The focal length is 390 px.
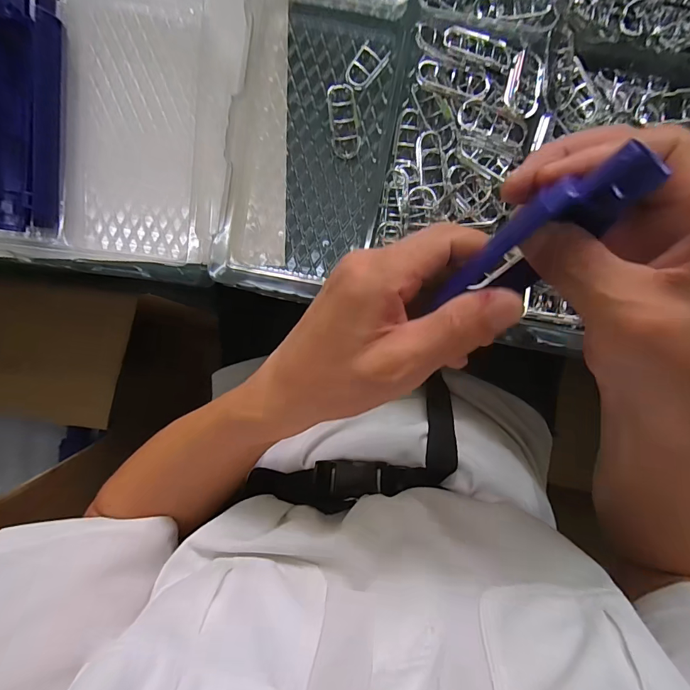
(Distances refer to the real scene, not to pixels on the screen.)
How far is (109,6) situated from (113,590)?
1.369ft

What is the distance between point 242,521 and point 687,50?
46.7 centimetres

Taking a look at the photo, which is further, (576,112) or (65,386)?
(65,386)

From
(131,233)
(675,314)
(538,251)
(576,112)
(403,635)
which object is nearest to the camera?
(675,314)

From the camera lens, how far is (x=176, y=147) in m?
0.32

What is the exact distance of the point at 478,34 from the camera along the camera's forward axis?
287 mm

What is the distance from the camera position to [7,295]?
532 millimetres

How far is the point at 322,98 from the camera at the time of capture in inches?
12.24

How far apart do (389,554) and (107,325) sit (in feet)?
1.88

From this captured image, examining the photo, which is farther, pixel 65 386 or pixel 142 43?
pixel 65 386

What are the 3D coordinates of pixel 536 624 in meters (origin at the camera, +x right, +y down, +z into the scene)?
(0.105, 0.153, 0.216)

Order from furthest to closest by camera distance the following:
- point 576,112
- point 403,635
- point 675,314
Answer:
point 576,112 → point 403,635 → point 675,314

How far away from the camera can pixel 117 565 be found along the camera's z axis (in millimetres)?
254

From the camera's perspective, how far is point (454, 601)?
0.23 metres

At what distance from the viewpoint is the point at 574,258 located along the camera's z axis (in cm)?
16.3

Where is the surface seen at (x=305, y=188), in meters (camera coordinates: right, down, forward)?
(-0.032, -0.127, 0.320)

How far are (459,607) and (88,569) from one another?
0.753 ft

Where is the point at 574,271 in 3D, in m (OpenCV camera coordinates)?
(0.095, -0.031, 0.163)

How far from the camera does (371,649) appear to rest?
8.43 inches

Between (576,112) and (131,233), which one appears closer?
(576,112)

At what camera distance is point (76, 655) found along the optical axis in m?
0.20

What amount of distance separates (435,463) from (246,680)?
0.619ft

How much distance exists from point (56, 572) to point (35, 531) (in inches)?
2.08
